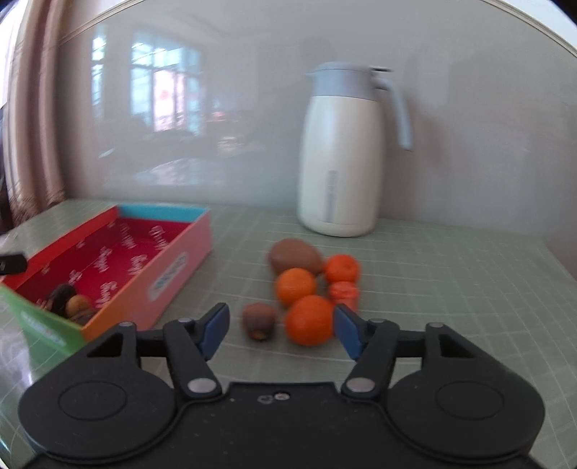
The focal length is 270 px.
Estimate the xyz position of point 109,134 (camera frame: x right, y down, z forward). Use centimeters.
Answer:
(-44.5, -28.4, 54.3)

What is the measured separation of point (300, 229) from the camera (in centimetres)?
42.6

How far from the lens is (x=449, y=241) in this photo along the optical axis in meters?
0.396

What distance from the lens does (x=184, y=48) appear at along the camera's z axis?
430mm

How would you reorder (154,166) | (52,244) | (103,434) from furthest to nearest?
(154,166) → (52,244) → (103,434)

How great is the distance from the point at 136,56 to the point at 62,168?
0.440m

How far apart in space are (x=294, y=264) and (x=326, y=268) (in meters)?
0.034

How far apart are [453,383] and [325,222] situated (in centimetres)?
34.9

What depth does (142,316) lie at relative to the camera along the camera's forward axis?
0.202 metres

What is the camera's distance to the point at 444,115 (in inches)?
15.61

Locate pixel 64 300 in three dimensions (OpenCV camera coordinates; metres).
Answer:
(-0.215, 0.054, 0.196)

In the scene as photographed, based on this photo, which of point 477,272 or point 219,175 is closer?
point 477,272

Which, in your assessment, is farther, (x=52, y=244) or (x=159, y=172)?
(x=159, y=172)

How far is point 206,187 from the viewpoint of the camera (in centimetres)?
55.6

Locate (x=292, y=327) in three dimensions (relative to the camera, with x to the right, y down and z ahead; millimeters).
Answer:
(7, 63, 200)

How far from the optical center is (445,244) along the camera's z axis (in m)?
0.386

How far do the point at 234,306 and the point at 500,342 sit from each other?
27.8cm

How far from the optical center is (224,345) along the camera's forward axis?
0.687ft

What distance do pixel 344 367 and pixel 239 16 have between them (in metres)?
0.596

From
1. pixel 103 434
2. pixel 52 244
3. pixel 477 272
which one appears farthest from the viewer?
pixel 477 272

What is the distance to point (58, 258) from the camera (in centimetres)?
24.4

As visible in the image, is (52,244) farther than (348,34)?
No

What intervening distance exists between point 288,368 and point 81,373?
16.3cm
